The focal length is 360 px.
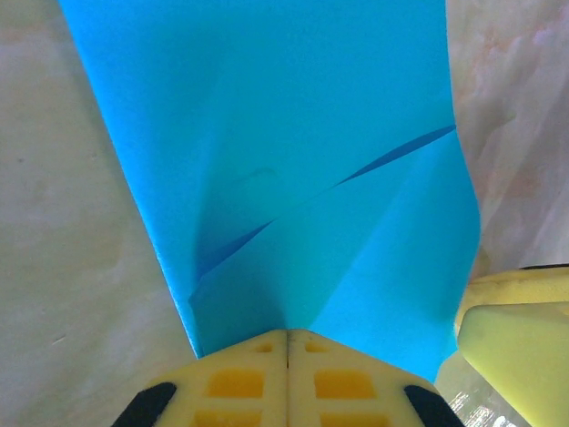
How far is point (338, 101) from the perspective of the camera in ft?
0.286

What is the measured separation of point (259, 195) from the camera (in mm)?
80

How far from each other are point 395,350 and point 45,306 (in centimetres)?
10.6

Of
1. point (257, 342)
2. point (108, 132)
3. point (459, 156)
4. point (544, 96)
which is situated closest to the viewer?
point (108, 132)

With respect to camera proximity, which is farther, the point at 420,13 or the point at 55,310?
the point at 420,13

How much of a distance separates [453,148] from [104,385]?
11.6 centimetres

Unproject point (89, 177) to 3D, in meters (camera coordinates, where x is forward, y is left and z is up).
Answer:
(0.061, 0.034, 0.006)

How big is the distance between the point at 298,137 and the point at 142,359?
0.058 metres

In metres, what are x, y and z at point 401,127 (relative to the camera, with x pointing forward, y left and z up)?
(0.101, -0.033, 0.025)

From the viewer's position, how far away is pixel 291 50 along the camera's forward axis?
0.253 feet

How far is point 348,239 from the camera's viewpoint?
9.8cm

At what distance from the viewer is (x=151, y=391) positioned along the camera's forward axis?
62 millimetres

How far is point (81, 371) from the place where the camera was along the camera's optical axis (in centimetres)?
6.7

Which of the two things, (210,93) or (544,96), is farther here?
(544,96)

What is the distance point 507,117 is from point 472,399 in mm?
131

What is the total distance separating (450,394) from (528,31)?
5.89 inches

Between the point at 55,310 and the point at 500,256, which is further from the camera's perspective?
the point at 500,256

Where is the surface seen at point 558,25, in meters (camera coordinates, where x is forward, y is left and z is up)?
(0.141, -0.109, 0.075)

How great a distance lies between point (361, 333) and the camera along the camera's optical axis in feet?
0.363

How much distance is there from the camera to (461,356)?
154 mm

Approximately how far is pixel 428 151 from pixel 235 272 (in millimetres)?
70

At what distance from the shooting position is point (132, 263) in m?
0.068

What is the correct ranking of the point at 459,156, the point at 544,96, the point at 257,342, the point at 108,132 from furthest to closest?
1. the point at 544,96
2. the point at 459,156
3. the point at 257,342
4. the point at 108,132
